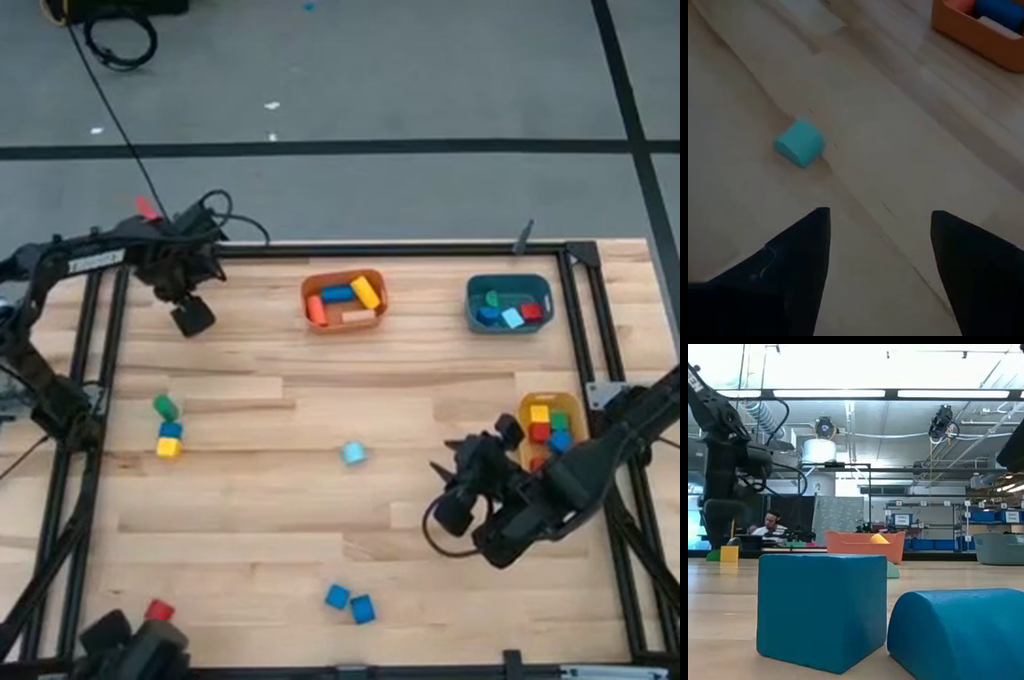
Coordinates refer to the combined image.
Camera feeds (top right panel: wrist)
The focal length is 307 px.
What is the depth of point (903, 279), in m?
0.211
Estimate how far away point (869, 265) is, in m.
0.215
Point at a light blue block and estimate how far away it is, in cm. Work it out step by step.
Pixel: (798, 143)
Edges: (786, 157), (817, 129)
Size in the image = √((817 - 786)² + (157 - 129)²) = 42 px
Actual size ≈ 3.5 cm
Distance from the camera = focal length · actual size / size in the image = 307 · 3.5 / 42 = 25.6 cm
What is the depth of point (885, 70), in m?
0.331
